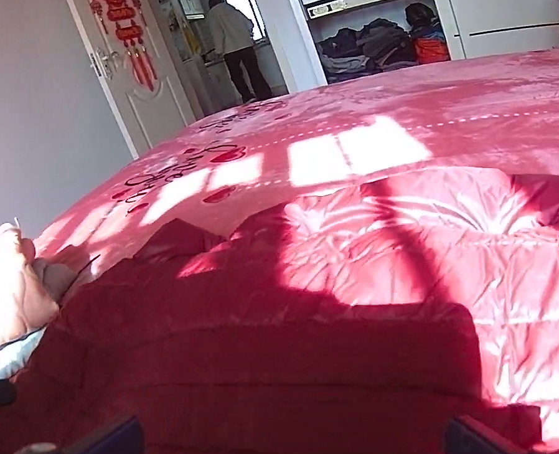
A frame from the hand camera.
The camera is separated from the point at [545, 27] by 1.95 meters.
The range from the camera to the point at [116, 116] is 2.53 meters.
As for the point at [56, 156] and the point at [244, 155], the farther away is the point at [56, 156].
The distance from the camera to the point at [215, 92] comes out to 4.20 meters.
Along the camera's viewing axis, the point at [43, 195] is 1.98 meters out.
